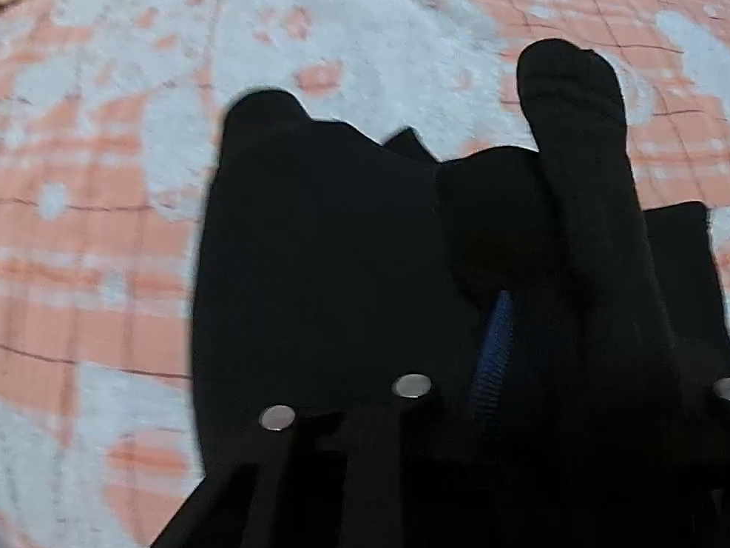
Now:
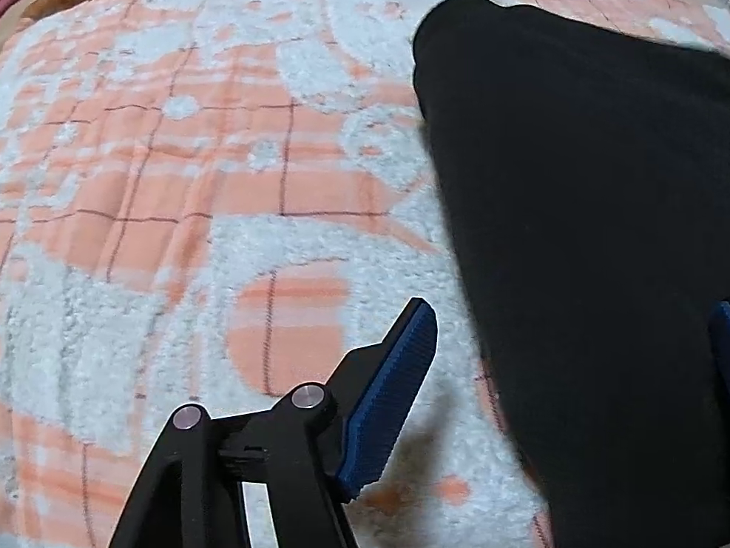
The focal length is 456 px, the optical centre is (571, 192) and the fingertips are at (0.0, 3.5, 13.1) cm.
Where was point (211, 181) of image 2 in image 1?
[72, 320]
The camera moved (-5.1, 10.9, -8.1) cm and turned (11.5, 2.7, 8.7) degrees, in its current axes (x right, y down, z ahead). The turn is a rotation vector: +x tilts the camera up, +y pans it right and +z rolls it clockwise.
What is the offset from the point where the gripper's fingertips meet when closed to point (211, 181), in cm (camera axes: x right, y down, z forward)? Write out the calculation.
In image 1: (72, 320)
Lens distortion: too large to triangulate
Depth ≈ 15.3 cm
Right of the camera ≈ -15.7 cm
Down from the camera ≈ -0.4 cm
Offset = (right, down, depth) - fingertips = (-15.7, -0.4, 15.3) - (0.0, 3.5, 13.1) = (-15.7, -3.9, 2.2) cm
Would the fingertips close on that exact spot? no
